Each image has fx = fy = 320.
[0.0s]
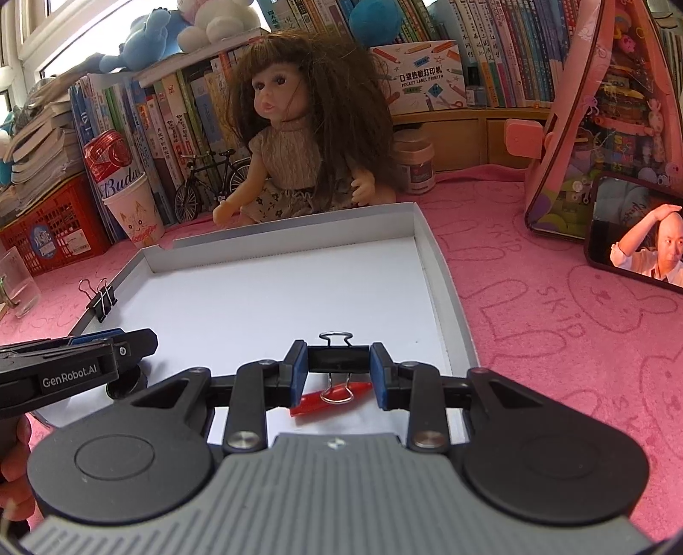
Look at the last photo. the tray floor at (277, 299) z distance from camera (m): 0.25
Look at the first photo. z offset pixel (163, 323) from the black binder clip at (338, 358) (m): 0.11
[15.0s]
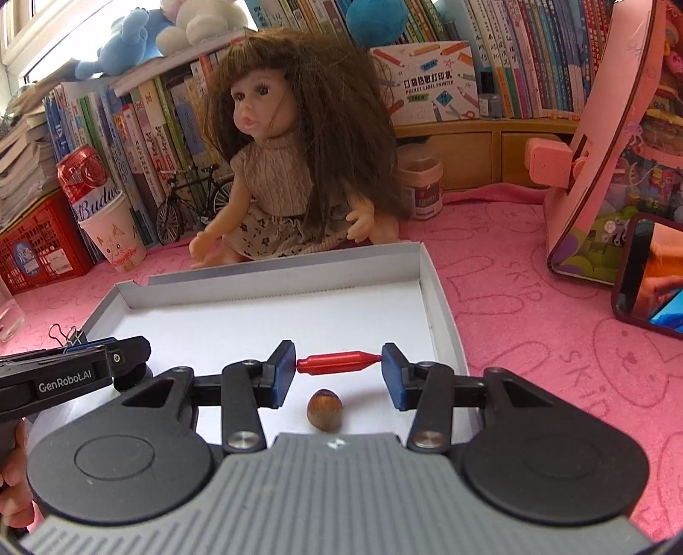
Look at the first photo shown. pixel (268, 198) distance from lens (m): 0.37
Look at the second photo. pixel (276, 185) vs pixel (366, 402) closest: pixel (366, 402)
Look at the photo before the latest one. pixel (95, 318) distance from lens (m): 0.23
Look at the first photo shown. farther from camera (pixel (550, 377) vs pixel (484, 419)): pixel (550, 377)
